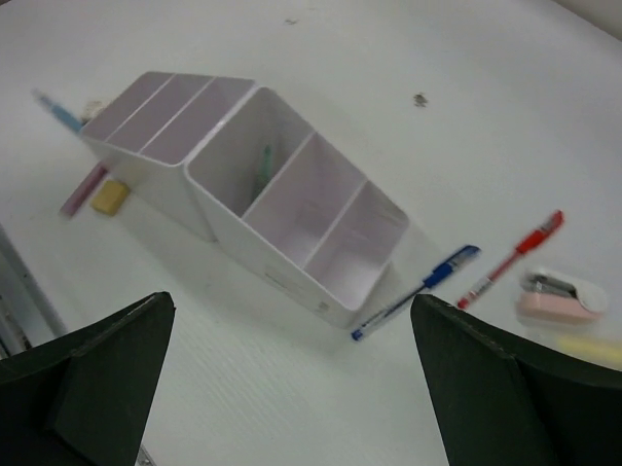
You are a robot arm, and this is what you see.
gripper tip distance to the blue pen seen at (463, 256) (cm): 28.3
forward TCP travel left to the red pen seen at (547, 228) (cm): 18.8
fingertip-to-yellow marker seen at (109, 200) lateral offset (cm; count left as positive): +18.0
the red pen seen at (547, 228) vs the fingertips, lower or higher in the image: higher
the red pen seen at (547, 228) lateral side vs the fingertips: right
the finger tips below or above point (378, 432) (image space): above
